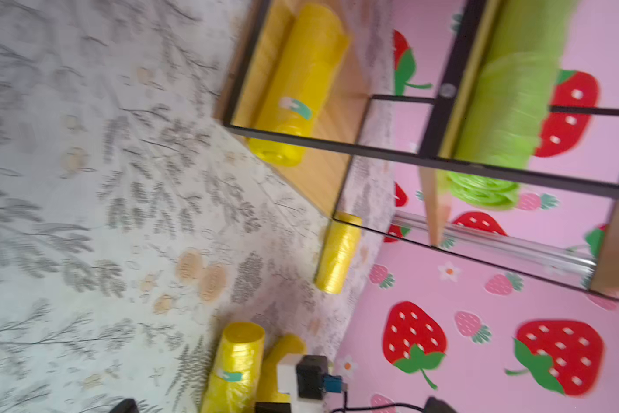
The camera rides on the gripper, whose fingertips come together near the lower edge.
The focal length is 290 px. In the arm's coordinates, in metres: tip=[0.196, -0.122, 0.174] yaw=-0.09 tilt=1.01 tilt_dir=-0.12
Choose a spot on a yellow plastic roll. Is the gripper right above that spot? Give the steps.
Yellow plastic roll: pixel (238, 363)
Spot straight below the gripper: (53, 262)
Gap right in the picture ≈ 0.100 m
Gap up in the picture ≈ -0.153 m
Picture right, in the arm's axes = (cos(yaw), sin(yaw)) = (cos(-0.09), sin(-0.09)) = (0.996, -0.090)
Picture up, in the arm's axes = (-sin(yaw), cos(yaw)) = (0.090, 0.996)
Move = gap right * picture right + gap up * picture up = 0.100 * (0.996, -0.090) + (-0.153) * (0.090, 0.996) = (0.086, -0.161) m
New position = tip + move = (0.196, -0.122) + (0.086, -0.161) = (0.282, -0.283) m
Length of the move = sqrt(0.086^2 + (-0.161)^2) = 0.183 m
Lined up (within 0.02 m)? 0.183 >= 0.02, so no
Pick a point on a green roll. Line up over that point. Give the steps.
Green roll: pixel (520, 64)
Spot straight below the gripper: (53, 262)
Gap right in the picture ≈ 0.219 m
Gap up in the picture ≈ 0.094 m
Picture right, in the arm's axes = (cos(yaw), sin(yaw)) = (cos(-0.09), sin(-0.09)) = (0.996, -0.090)
Picture up, in the arm's axes = (-sin(yaw), cos(yaw)) = (0.090, 0.996)
Move = gap right * picture right + gap up * picture up = 0.219 * (0.996, -0.090) + 0.094 * (0.090, 0.996) = (0.227, 0.074) m
New position = tip + move = (0.196, -0.122) + (0.227, 0.074) = (0.423, -0.048) m
Length of the move = sqrt(0.227^2 + 0.074^2) = 0.239 m
Lined up before moving (within 0.02 m)? 0.239 >= 0.02, so no
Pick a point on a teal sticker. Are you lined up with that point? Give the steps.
Teal sticker: pixel (290, 104)
Spot straight below the gripper: (53, 262)
Gap right in the picture ≈ 0.178 m
Gap up in the picture ≈ 0.069 m
Picture right, in the arm's axes = (cos(yaw), sin(yaw)) = (cos(-0.09), sin(-0.09)) = (0.996, -0.090)
Picture up, in the arm's axes = (-sin(yaw), cos(yaw)) = (0.090, 0.996)
Move = gap right * picture right + gap up * picture up = 0.178 * (0.996, -0.090) + 0.069 * (0.090, 0.996) = (0.183, 0.053) m
New position = tip + move = (0.196, -0.122) + (0.183, 0.053) = (0.379, -0.069) m
Length of the move = sqrt(0.183^2 + 0.053^2) = 0.191 m
Lined up (within 0.02 m)? 0.191 >= 0.02, so no
